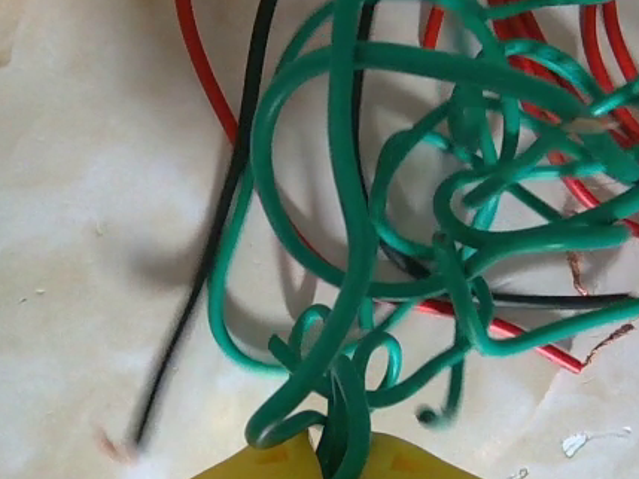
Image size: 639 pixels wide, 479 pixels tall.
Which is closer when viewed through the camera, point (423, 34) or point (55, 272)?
point (55, 272)

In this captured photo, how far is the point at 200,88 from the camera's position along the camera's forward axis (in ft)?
0.423

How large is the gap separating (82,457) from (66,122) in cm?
6.8

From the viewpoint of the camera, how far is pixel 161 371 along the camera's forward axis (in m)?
0.119

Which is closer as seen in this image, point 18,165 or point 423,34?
point 18,165

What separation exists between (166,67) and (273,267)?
0.049 meters

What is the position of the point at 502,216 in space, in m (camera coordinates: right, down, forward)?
(0.043, -0.005, 0.137)

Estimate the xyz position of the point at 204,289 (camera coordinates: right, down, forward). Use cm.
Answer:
(-2.4, 1.0, 12.3)

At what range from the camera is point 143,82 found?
0.127 meters

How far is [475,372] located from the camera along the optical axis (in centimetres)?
13.0

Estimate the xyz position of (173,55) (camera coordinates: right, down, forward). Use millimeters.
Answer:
(-32, -40, 129)

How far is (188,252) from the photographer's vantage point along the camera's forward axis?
12.4 centimetres

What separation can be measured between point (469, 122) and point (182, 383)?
84 millimetres

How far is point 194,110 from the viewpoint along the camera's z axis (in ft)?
0.420

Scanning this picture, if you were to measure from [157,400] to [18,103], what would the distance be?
0.067 meters

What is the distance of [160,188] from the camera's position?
12.4 centimetres

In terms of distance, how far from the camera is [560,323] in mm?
135

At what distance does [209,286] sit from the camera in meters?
0.123

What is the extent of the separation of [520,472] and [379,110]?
0.289ft

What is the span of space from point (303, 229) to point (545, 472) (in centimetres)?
7.8
